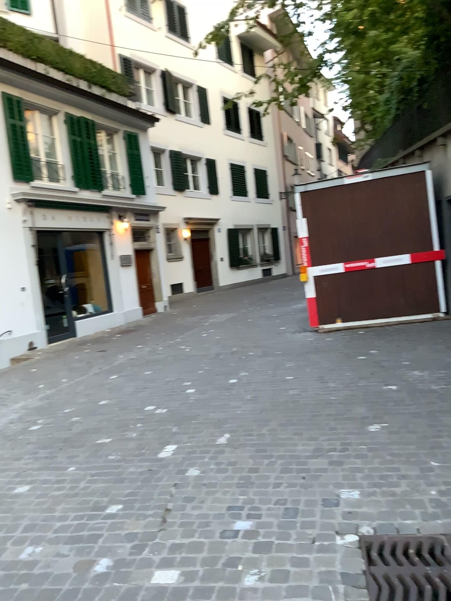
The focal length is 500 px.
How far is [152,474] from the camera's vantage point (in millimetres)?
3354

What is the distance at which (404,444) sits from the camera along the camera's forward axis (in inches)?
131

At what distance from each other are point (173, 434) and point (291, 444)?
1043 mm

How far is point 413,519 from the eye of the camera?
250 centimetres

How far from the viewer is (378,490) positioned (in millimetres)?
2779

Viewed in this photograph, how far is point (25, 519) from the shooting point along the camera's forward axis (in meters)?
2.94

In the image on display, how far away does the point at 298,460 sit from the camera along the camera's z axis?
3.30 m

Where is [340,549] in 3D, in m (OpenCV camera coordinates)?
(0.53, 1.17, 2.30)

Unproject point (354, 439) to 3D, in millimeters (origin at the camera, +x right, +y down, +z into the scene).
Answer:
(918, 1023, 3525)

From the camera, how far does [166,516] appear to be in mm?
2770

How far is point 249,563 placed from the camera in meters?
2.27

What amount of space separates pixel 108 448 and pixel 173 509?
1301 mm

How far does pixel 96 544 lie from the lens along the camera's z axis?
2590 millimetres

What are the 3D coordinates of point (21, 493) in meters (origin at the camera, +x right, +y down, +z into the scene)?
(-1.34, 1.32, 3.31)
